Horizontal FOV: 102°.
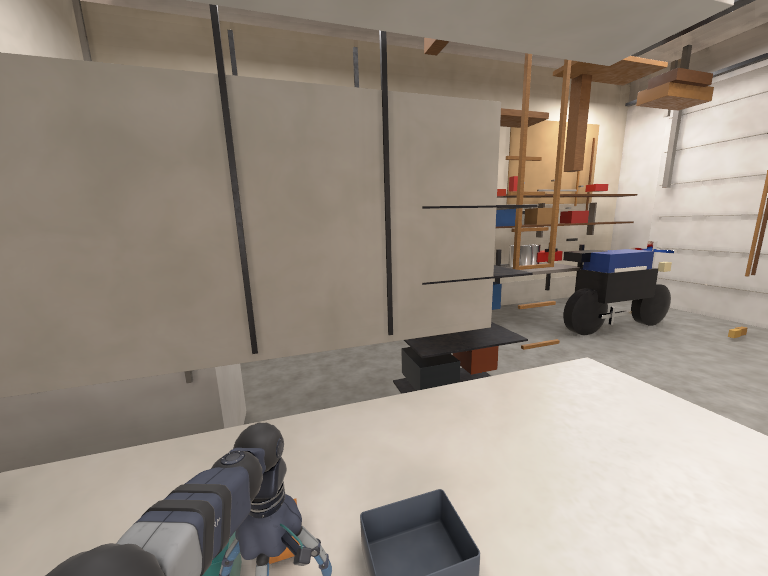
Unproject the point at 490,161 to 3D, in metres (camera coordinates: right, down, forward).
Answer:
(0.670, -0.795, 1.961)

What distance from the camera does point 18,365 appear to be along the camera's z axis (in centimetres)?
144.4

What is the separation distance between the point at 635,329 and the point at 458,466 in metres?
5.075

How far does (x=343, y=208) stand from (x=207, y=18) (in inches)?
168.72

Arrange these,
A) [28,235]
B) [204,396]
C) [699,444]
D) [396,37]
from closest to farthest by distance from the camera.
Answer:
[699,444] < [28,235] < [204,396] < [396,37]

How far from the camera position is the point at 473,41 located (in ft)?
3.529

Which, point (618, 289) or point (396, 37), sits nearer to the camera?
point (618, 289)

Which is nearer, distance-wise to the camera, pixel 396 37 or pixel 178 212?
pixel 178 212

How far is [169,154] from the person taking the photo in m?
1.463

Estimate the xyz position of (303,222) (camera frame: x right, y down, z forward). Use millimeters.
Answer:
(-438, -356, 1698)

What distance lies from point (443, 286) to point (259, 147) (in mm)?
1313

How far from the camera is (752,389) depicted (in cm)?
295.9

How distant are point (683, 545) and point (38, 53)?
5.195 metres

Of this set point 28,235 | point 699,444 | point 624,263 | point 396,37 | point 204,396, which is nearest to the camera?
point 699,444

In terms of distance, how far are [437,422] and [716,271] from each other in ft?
21.048

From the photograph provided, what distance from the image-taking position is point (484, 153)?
6.361ft

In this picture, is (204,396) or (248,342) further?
(204,396)

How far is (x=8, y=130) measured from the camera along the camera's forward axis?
1.286 meters

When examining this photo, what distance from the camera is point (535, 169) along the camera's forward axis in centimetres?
569.6

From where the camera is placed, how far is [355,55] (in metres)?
2.184

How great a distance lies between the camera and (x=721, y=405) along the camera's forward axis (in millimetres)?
2727

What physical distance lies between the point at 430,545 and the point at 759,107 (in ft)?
23.084

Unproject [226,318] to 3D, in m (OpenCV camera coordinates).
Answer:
(-0.845, 0.164, 1.674)
